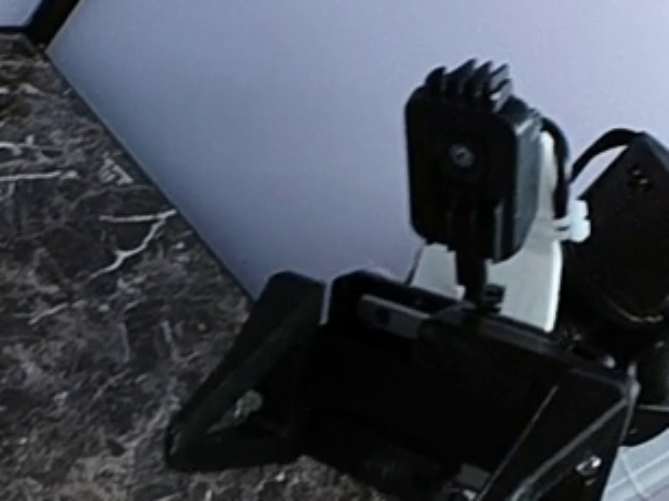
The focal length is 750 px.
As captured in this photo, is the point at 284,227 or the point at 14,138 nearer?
the point at 14,138

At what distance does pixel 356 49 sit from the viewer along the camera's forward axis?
0.775 meters

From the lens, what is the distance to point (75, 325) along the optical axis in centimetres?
58.7

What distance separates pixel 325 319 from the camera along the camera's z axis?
25.9 centimetres

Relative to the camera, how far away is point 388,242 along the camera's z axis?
2.655ft

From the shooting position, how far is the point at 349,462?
25.5 cm

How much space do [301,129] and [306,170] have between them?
0.046 meters

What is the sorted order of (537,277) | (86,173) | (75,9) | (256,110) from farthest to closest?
(75,9)
(256,110)
(86,173)
(537,277)

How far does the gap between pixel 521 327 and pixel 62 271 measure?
475mm

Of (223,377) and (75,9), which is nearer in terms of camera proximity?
(223,377)

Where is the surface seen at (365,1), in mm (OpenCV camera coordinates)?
(35, -262, 760)

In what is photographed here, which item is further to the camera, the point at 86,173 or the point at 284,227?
the point at 284,227

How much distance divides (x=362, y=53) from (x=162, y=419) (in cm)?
42.9

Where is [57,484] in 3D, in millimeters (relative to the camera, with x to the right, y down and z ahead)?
(-188, 162, 472)

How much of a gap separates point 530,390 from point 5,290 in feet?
1.516

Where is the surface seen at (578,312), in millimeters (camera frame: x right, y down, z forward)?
(100, 25, 293)

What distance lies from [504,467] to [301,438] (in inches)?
3.76

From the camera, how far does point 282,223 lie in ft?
2.782

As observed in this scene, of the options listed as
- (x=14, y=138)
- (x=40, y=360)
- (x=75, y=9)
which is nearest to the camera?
(x=40, y=360)

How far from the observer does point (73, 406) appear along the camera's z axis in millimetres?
529

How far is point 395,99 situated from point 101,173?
12.52 inches

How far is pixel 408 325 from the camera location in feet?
0.812

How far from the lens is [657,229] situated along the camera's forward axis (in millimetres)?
266
